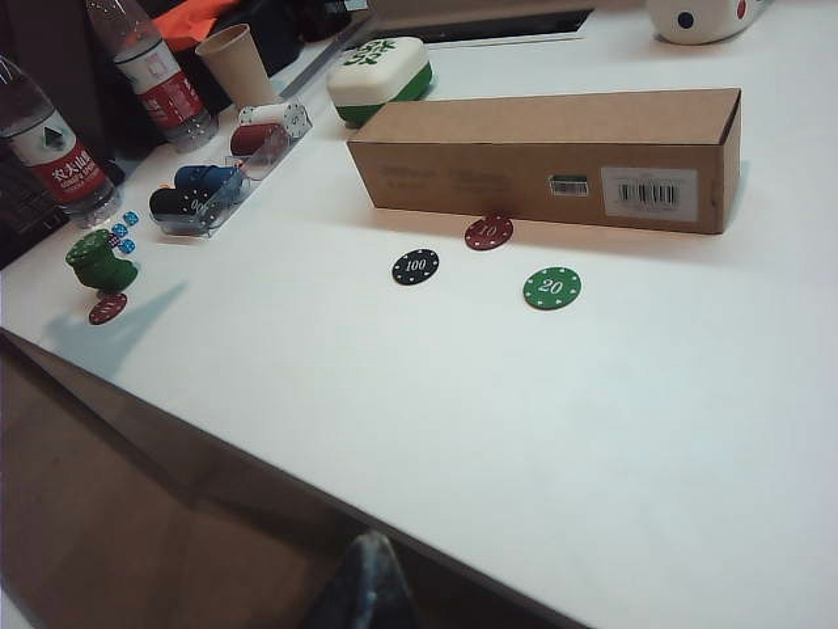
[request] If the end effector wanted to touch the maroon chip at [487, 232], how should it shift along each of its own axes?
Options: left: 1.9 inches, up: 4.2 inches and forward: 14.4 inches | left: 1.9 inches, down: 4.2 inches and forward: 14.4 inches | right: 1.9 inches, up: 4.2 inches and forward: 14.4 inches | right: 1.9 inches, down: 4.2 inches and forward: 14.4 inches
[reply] right: 1.9 inches, down: 4.2 inches and forward: 14.4 inches
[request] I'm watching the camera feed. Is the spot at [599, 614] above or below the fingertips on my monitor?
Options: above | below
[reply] below
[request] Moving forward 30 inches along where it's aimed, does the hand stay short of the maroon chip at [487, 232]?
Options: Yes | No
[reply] No
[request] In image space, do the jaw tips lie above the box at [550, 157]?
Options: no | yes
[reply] no
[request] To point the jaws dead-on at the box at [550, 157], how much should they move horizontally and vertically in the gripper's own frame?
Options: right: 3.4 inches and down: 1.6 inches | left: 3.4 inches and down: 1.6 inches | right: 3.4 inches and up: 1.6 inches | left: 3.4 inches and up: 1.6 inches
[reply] right: 3.4 inches and down: 1.6 inches
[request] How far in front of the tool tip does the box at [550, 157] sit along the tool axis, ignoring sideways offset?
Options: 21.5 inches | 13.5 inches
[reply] 13.5 inches
